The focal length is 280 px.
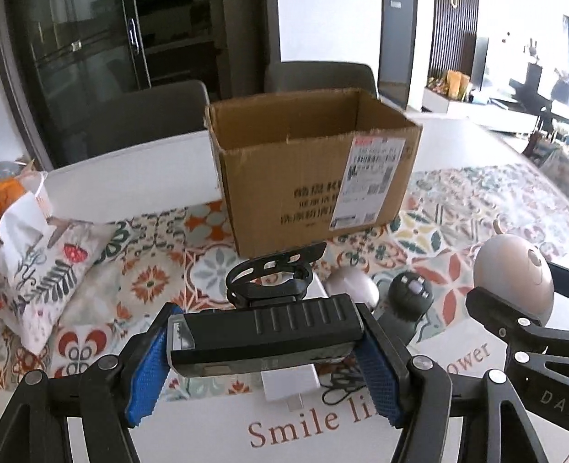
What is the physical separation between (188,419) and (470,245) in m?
0.426

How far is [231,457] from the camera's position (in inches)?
7.22

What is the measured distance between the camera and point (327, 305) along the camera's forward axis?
101mm

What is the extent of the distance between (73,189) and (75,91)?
1.177m

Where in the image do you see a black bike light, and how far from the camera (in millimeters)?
[263,334], 91 millimeters

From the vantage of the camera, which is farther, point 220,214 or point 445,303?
point 220,214

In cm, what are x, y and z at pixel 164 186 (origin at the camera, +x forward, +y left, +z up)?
(46.8, 21.4, 8.2)

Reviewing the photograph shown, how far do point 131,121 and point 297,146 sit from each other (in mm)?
590

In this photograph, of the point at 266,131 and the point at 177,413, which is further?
the point at 266,131

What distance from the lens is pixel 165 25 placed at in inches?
91.85

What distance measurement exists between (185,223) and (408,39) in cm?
395.8

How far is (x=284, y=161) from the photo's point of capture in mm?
254

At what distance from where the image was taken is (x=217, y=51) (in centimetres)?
135.8

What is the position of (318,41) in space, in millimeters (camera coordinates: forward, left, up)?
(1241, -198, 1004)

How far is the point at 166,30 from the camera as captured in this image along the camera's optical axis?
237.3 centimetres

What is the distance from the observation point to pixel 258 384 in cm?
23.5

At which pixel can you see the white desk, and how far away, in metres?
(158, 162), 0.533 metres

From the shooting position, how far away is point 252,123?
361mm

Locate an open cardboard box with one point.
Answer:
[314,180]

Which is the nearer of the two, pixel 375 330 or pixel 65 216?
pixel 375 330
